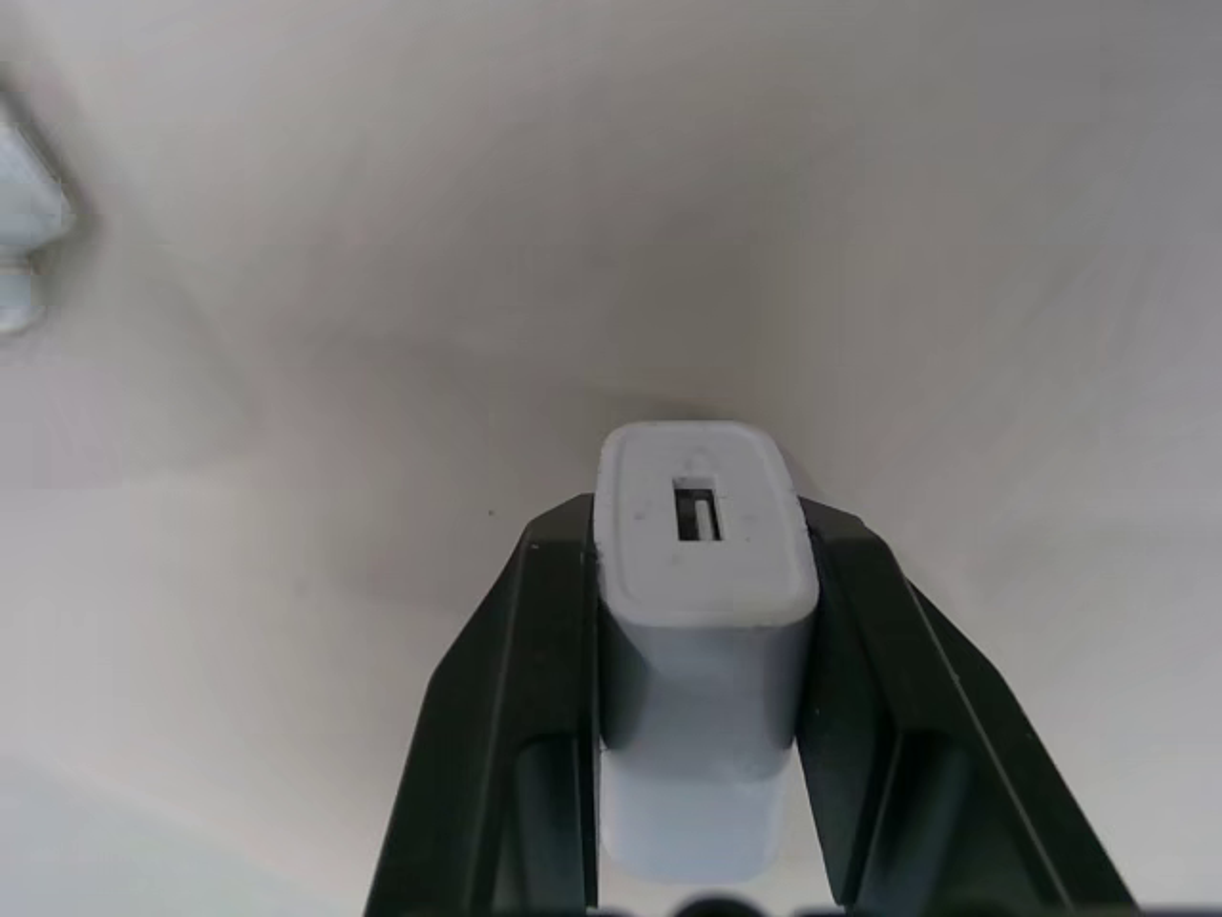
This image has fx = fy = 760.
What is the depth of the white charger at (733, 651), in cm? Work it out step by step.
True size ~ 1.8 cm
Edges: (620, 656), (807, 648)
Apparent size = sqrt((807 - 620)**2 + (656 - 648)**2) = 187 px
Distance = focal length * true size / apparent size = 760 * 1.8 / 187 = 7.3 cm
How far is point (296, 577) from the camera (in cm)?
13.2
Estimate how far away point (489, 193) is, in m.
0.091
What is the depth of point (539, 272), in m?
0.095
